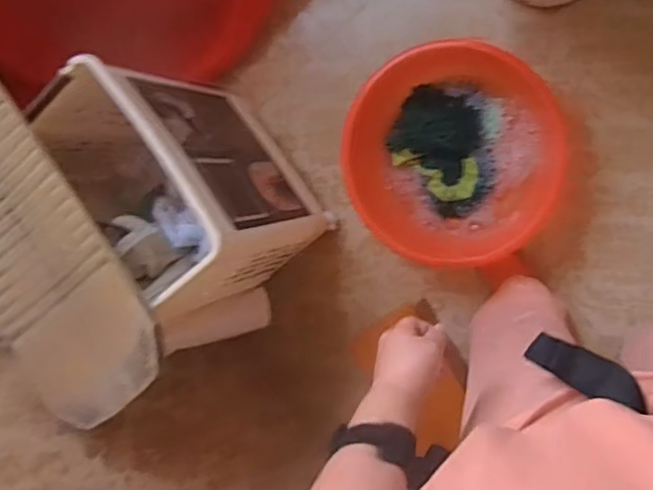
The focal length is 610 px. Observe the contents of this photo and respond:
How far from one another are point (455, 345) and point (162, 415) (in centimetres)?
54.5

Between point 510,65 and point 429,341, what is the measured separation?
26.88 inches

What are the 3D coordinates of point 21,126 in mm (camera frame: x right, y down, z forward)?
(-432, -184, 995)

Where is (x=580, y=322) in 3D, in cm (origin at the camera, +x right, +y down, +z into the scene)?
(51.8, 15.9, 120.2)

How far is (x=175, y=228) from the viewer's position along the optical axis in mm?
1192

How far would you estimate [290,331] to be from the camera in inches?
55.27

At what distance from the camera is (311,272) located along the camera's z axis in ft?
4.559

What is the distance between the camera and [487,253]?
4.086ft

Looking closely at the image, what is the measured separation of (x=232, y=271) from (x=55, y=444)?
0.336 metres

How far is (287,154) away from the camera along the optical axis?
139.5 cm

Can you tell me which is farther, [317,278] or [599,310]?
[317,278]

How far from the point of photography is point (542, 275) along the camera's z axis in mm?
1218

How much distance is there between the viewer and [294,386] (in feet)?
4.555

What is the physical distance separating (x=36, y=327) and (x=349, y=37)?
81.8 centimetres

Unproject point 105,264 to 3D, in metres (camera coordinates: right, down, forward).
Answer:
(-0.297, 0.018, 0.964)

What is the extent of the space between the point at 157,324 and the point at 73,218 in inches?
7.84

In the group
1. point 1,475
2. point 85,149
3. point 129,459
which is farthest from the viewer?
point 85,149

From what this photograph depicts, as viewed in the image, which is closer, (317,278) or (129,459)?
(129,459)

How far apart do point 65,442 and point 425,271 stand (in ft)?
2.256

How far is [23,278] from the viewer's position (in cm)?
103.0

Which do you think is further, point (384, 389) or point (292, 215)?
point (292, 215)

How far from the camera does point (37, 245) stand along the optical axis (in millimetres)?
1007

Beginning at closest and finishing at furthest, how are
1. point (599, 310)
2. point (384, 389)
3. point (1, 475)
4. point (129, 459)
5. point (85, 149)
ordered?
1. point (384, 389)
2. point (1, 475)
3. point (129, 459)
4. point (599, 310)
5. point (85, 149)
